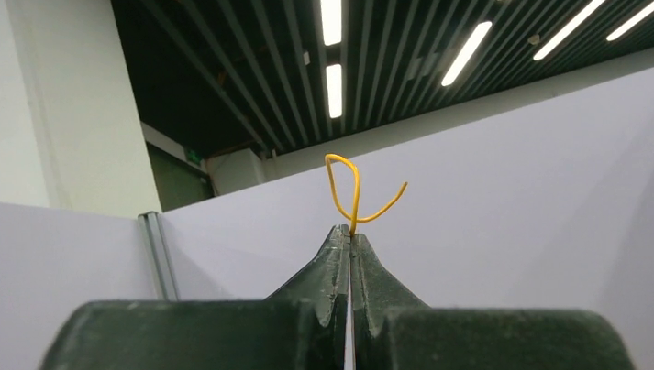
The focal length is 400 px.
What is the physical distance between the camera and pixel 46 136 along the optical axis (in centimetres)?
105.3

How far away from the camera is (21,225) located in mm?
515

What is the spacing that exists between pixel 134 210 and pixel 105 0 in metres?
0.878

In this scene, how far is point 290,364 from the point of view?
0.036 m

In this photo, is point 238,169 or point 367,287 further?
point 238,169

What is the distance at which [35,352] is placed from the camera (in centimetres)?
47.4

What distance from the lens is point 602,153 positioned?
78.7cm

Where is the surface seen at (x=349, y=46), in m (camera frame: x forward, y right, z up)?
(2.788, 0.164, 0.975)

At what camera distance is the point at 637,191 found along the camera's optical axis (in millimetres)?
773

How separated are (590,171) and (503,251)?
0.826ft

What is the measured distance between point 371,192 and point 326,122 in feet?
10.712

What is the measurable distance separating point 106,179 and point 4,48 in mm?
407

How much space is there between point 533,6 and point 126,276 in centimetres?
330.2

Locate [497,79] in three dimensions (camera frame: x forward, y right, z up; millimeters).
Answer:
(4050, 1792, 1111)

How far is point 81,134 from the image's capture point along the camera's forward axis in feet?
3.889

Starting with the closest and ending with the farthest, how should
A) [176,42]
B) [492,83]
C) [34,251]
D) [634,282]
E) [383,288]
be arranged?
1. [383,288]
2. [34,251]
3. [634,282]
4. [176,42]
5. [492,83]

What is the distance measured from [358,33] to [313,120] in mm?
1329

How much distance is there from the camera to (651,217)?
76.5 centimetres

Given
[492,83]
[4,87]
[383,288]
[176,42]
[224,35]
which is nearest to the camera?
[383,288]

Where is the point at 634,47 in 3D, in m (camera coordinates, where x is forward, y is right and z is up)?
(4.082, 3.352, 1.508)

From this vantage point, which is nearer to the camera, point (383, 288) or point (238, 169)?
point (383, 288)

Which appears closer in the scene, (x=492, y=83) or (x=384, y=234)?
(x=384, y=234)

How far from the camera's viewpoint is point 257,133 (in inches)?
153.56
